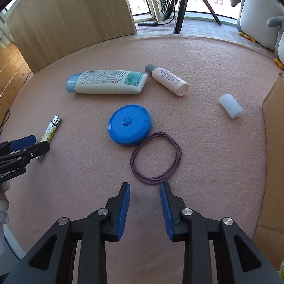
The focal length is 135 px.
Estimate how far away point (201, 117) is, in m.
0.14
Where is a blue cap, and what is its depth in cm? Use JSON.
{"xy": [73, 83], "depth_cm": 18.4}
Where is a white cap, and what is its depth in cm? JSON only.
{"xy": [230, 106], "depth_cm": 12.5}
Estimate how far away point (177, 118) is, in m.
0.15
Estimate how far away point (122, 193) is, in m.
0.10
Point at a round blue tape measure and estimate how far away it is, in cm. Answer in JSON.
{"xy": [129, 127], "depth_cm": 14.1}
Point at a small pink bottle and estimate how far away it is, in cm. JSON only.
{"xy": [168, 79], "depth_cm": 14.6}
